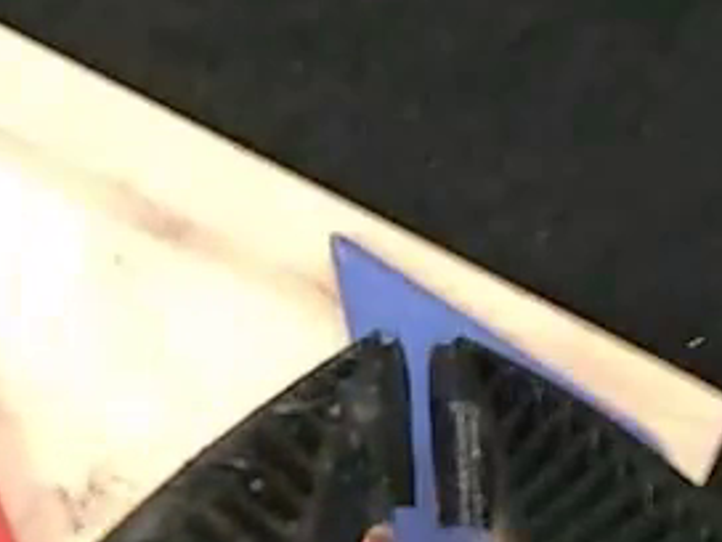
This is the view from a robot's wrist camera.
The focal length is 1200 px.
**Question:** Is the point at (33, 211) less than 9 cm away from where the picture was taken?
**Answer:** No.

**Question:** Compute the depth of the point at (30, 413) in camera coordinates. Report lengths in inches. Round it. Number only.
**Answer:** 6

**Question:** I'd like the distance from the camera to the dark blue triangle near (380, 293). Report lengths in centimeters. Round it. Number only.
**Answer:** 15

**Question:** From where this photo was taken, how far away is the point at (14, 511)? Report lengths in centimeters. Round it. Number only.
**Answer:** 15

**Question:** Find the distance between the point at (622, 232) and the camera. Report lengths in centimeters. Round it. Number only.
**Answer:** 16

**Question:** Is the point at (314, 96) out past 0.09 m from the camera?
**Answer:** Yes.

